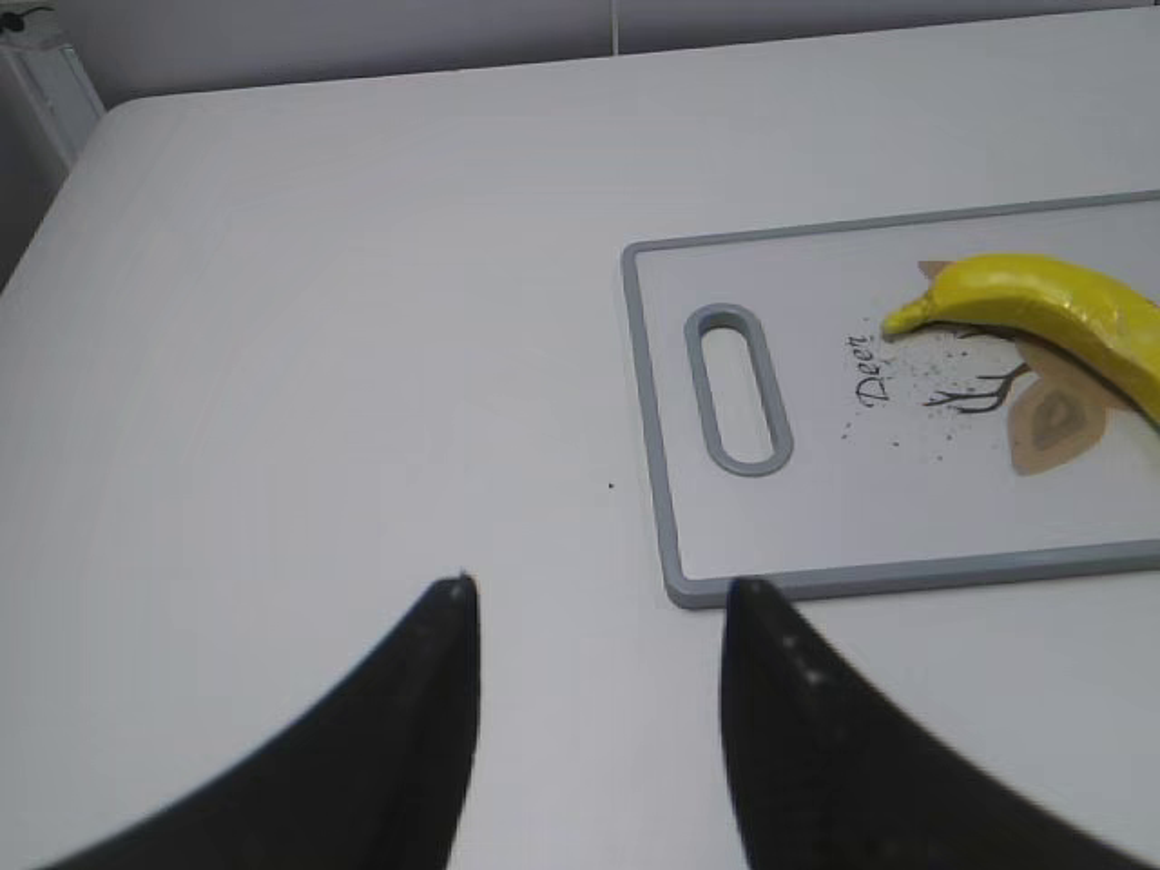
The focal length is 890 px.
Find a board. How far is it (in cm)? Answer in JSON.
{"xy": [896, 484], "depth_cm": 39.7}
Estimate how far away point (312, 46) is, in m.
0.68
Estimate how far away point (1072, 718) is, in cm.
33.0
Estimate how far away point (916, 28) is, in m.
0.66
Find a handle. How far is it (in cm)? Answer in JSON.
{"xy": [734, 318], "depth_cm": 47.2}
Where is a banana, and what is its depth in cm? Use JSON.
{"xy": [1073, 307], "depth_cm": 41.7}
